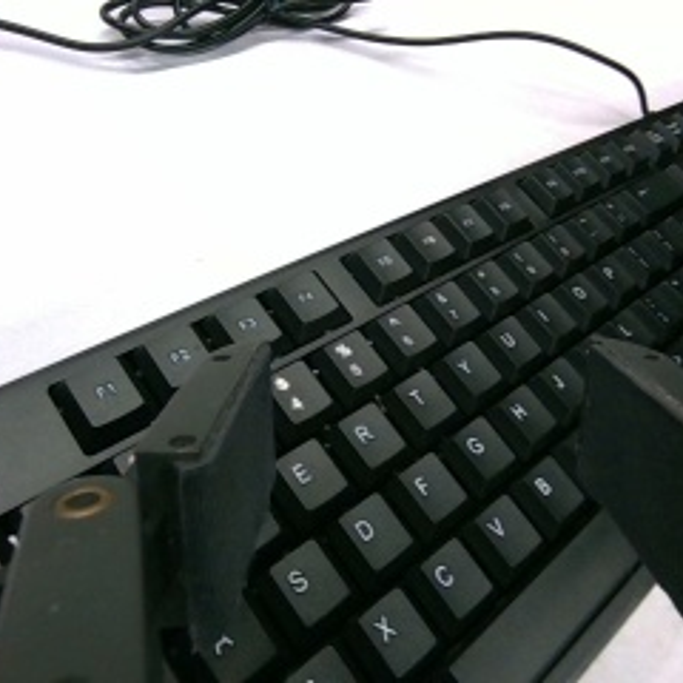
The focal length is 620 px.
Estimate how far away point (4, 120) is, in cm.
20.1
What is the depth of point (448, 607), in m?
0.137
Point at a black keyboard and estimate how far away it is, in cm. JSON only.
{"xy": [448, 570], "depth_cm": 14.1}
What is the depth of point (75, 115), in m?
0.211
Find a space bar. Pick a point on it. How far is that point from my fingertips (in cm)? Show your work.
Where the fingertips would meet: at (431, 383), depth ≈ 11.4 cm
Space bar: at (513, 653), depth ≈ 13.7 cm
Ahead = object depth − fingertip depth = 13.7 − 11.4 = 2.3 cm
Right of the fingertips ≈ 2.1 cm
Down from the fingertips ≈ 6.2 cm
Total distance = √(ahead² + right² + down²) = √(2.3² + 2.1² + 6.2²) = 6.9 cm
